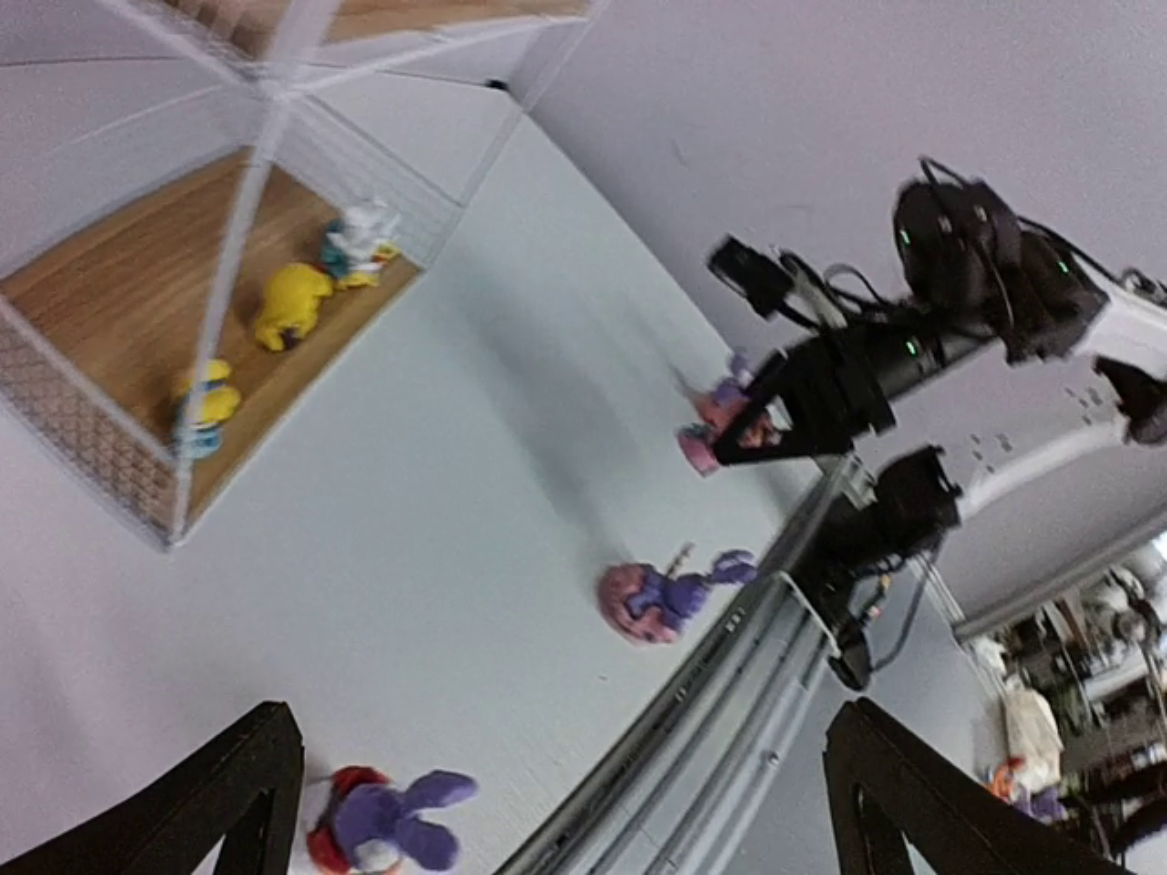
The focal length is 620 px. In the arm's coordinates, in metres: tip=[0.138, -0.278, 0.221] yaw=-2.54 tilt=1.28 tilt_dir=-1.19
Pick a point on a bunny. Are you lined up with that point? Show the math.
Bunny: pixel (371, 828)
Spot straight below the gripper: (277, 816)
Gap right in the picture ≈ 0.020 m
Gap up in the picture ≈ -0.003 m
Picture right, in the arm's axes = (cos(yaw), sin(yaw)) = (cos(-2.54), sin(-2.54)) = (-0.824, -0.566)
Picture up, in the arm's axes = (-sin(yaw), cos(yaw)) = (0.566, -0.824)
Move = gap right × picture right + gap up × picture up = 0.020 × (-0.824, -0.566) + (-0.003) × (0.566, -0.824) = (-0.018, -0.009) m
Goal = tip + move = (0.138, -0.278) + (-0.018, -0.009) = (0.120, -0.287) m
Length of the move = √((-0.018)² + (-0.009)²) = 0.02012 m
Lined up (within 0.02 m)? 0.02012 ≥ 0.02, so no
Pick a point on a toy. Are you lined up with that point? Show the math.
Toy: pixel (646, 602)
Spot straight below the gripper: (277, 816)
Gap right in the picture ≈ 0.196 m
Gap up in the picture ≈ 0.166 m
Picture right, in the arm's axes = (cos(yaw), sin(yaw)) = (cos(-2.54), sin(-2.54)) = (-0.824, -0.566)
Picture up, in the arm's axes = (-sin(yaw), cos(yaw)) = (0.566, -0.824)
Move = gap right × picture right + gap up × picture up = 0.196 × (-0.824, -0.566) + 0.166 × (0.566, -0.824) = (-0.068, -0.248) m
Goal = tip + move = (0.138, -0.278) + (-0.068, -0.248) = (0.070, -0.526) m
Length of the move = √((-0.068)² + (-0.248)²) = 0.257 m
Lined up (within 0.02 m)? 0.257 ≥ 0.02, so no
